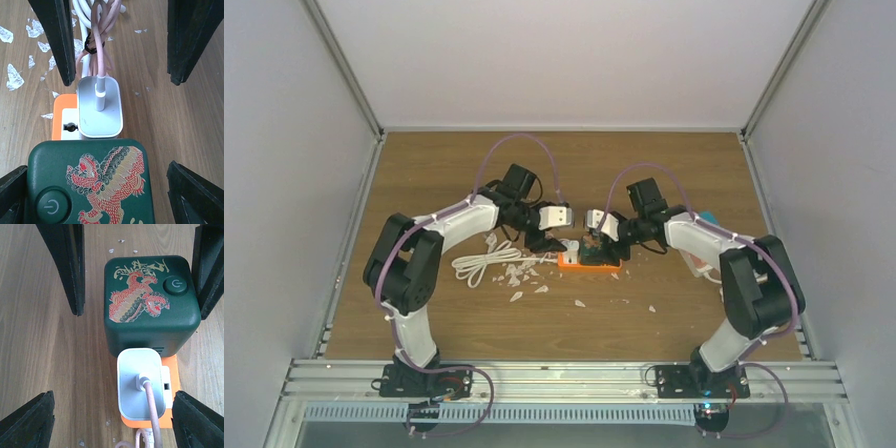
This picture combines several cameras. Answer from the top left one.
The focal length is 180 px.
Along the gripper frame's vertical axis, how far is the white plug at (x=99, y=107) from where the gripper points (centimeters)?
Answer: Up: 2.7 cm.
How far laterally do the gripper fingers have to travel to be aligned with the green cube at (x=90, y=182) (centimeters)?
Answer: Left: 0.5 cm.
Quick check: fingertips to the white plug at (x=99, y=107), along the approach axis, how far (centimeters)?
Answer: ~2.7 cm.
